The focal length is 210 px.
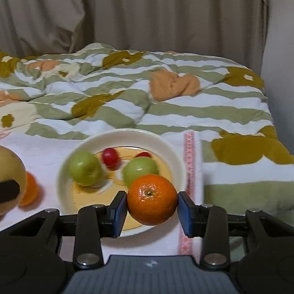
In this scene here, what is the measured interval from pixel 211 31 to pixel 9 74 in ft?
4.04

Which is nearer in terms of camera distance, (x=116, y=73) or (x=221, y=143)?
(x=221, y=143)

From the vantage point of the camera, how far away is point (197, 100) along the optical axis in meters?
0.82

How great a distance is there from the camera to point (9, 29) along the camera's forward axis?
1.20 meters

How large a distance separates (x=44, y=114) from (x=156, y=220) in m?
0.82

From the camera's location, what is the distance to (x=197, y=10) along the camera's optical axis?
110.4 cm

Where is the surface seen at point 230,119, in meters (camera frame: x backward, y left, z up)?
(-0.721, -0.293, 0.097)

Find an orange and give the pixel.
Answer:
(152,199)

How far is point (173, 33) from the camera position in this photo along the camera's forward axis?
1239mm

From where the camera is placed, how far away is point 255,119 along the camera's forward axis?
0.70 m

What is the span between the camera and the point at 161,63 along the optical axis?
1034mm

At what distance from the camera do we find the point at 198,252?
24.5cm

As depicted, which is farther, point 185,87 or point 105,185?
point 185,87

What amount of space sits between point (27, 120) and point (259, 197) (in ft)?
2.79

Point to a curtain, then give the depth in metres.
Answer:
(119, 4), 1.147 metres

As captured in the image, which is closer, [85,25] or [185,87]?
[185,87]

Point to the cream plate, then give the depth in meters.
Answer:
(177,155), 0.336 meters

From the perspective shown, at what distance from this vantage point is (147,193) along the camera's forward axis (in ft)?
0.41

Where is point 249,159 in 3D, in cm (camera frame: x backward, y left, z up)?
(-47.7, -24.3, -2.9)

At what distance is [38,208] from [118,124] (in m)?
0.44

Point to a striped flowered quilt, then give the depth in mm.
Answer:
[119,97], 804 mm
